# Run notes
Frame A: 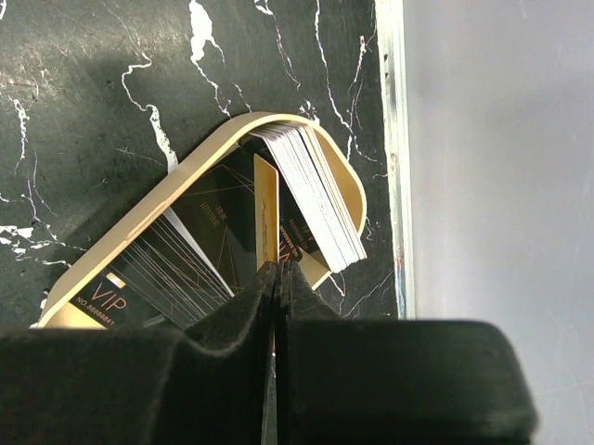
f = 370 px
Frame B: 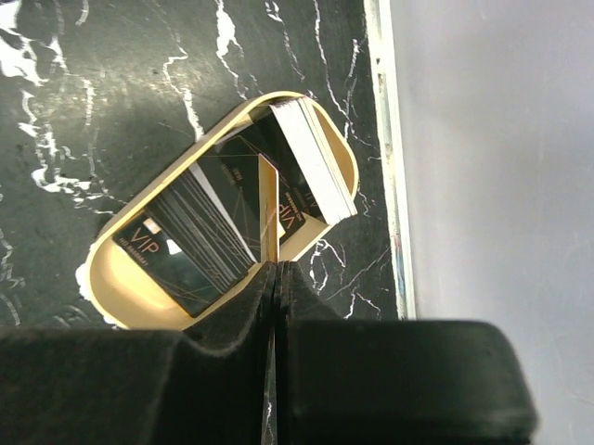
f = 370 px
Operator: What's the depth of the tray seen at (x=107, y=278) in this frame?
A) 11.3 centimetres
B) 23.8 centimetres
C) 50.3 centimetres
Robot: B) 23.8 centimetres
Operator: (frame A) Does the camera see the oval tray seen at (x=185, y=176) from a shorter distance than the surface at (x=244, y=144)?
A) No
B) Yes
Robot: B) Yes
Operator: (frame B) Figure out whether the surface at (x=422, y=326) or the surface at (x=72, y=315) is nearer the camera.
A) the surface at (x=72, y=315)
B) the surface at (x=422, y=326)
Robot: B) the surface at (x=422, y=326)
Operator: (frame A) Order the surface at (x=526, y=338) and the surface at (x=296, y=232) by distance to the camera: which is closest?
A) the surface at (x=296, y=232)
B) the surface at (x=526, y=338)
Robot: A) the surface at (x=296, y=232)
